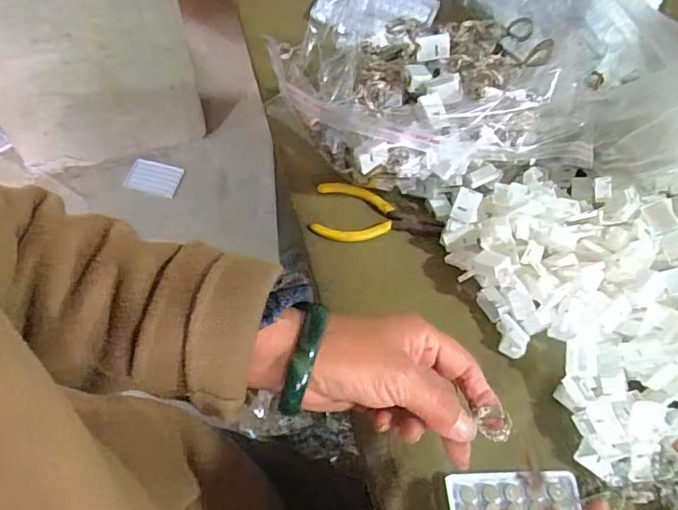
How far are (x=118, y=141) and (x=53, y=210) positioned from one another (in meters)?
0.98

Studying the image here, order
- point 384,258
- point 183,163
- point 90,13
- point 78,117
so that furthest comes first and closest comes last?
point 183,163 > point 78,117 > point 90,13 > point 384,258

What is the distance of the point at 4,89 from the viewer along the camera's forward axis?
1025mm

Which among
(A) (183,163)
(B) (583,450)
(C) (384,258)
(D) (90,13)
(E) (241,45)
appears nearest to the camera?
(B) (583,450)

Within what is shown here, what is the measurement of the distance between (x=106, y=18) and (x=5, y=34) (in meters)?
0.18

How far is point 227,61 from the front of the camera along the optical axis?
1.44 metres

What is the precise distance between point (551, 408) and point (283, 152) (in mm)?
322

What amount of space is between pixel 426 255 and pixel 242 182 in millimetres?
1030

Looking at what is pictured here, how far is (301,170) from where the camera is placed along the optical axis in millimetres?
474

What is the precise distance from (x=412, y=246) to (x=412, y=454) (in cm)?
17.2

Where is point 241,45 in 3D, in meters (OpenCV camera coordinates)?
(-0.284, -0.610, 1.485)

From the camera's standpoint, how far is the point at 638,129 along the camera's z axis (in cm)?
38.7

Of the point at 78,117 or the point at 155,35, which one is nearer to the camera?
the point at 155,35

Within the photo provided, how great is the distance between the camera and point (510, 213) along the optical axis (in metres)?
0.41

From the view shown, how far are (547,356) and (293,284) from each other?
22.8 centimetres

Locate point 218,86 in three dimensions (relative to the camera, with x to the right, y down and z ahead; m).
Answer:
(-0.349, -0.487, 1.472)

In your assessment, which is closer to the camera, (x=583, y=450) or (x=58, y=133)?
(x=583, y=450)

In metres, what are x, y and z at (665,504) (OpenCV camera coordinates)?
(0.226, 0.173, 0.352)

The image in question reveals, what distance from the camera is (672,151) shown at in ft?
1.25

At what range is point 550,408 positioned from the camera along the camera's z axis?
0.39 metres

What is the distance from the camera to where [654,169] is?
1.337 feet

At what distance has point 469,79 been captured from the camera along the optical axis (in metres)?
0.39

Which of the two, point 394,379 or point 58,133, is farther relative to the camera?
point 58,133
